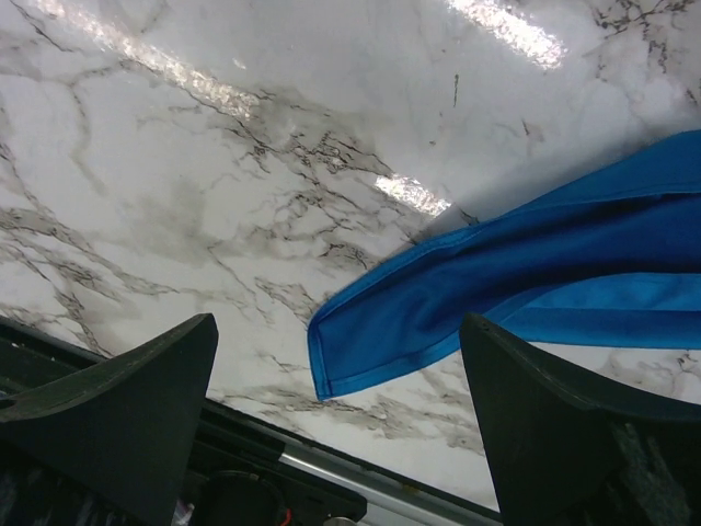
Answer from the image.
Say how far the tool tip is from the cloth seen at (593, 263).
14.3cm
